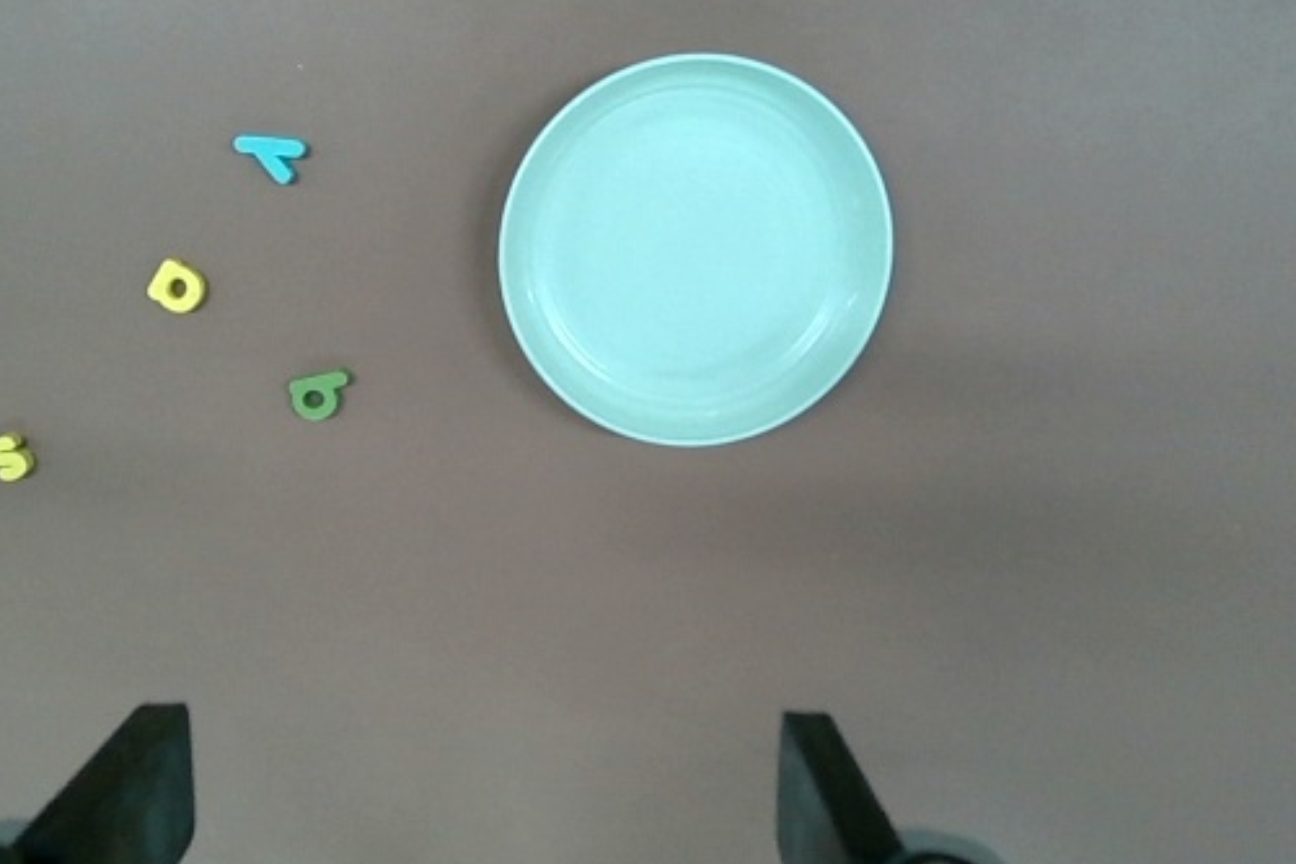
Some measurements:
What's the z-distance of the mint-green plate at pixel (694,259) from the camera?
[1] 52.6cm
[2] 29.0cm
[1] 52.6cm
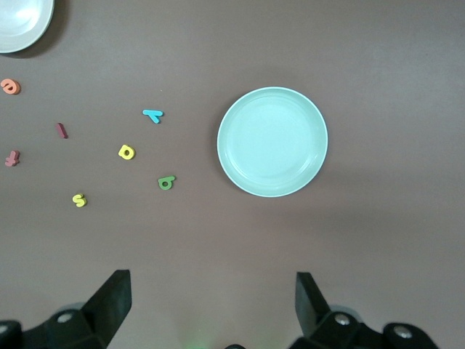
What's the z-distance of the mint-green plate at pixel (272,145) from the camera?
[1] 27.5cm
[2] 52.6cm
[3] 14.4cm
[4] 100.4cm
[2] 52.6cm
